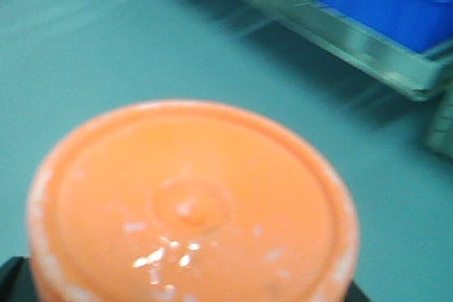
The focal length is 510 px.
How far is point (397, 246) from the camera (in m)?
1.290
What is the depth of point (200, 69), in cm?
183.3
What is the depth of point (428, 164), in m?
1.472
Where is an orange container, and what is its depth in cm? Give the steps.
Location: (192, 227)
Endpoints: (29, 257), (356, 257)
Apparent size = 356 − 29 = 327 px
Real size ≈ 5.2 cm
Distance from the camera = focal length × real size ÷ apparent size = 510 × 5.2 ÷ 327 = 8.1 cm
